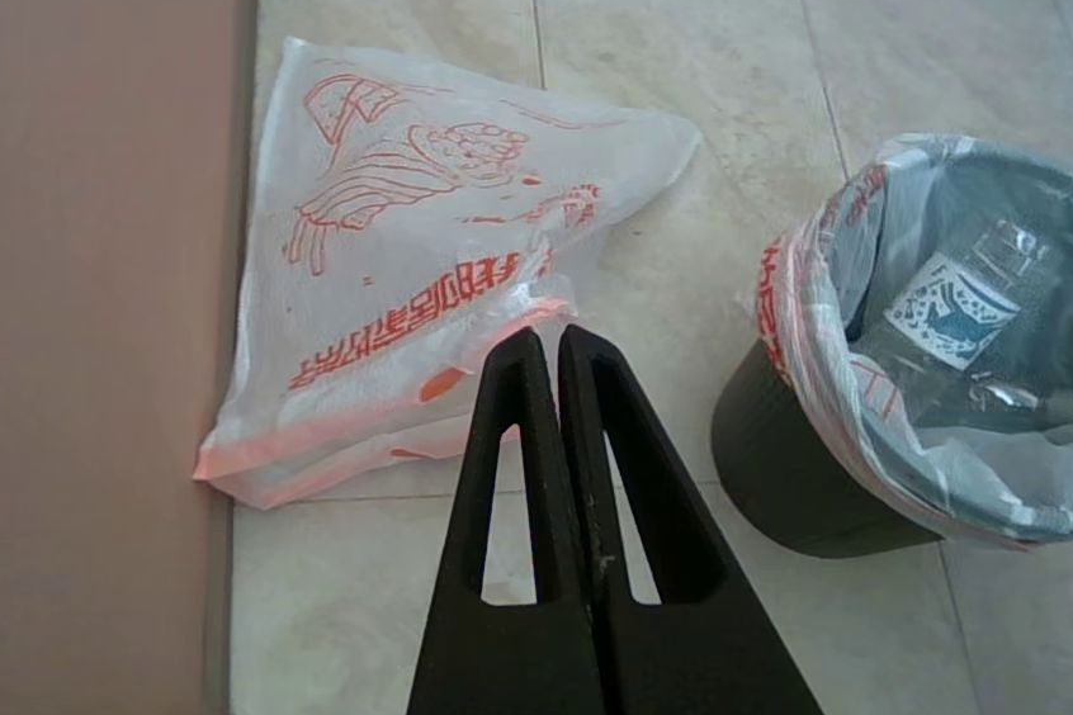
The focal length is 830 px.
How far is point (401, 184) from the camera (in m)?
0.61
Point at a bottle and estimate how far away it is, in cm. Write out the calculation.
Location: (975, 284)
Edges: (915, 274), (989, 343)
Size in the image = sqrt((989 - 915)^2 + (343 - 274)^2) = 101 px
True size: about 6.3 cm
Depth = focal length * true size / size in the image = 830 * 6.3 / 101 = 51.8 cm
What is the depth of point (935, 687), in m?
0.69
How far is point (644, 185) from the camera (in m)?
0.76
